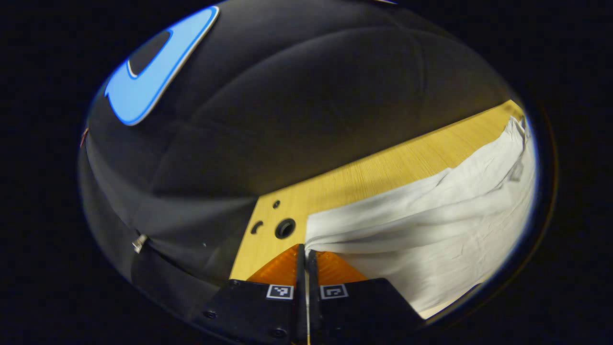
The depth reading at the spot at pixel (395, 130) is 22.2 cm.
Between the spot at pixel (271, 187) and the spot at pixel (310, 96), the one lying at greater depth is the spot at pixel (271, 187).
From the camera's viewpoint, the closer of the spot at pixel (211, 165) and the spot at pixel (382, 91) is the spot at pixel (382, 91).
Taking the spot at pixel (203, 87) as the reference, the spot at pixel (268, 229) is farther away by 17.9 cm.
